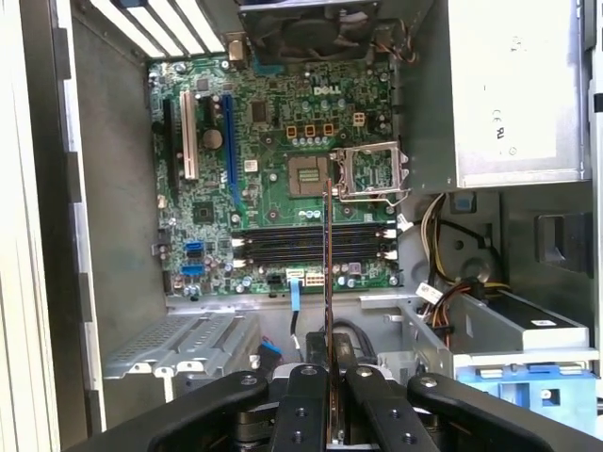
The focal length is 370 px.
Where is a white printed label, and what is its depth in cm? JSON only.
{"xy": [430, 294], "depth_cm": 35.2}
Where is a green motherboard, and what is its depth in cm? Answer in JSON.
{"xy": [270, 124], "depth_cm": 37.4}
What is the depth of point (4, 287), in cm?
40.8
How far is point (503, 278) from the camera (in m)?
0.375
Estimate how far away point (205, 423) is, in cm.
9.4
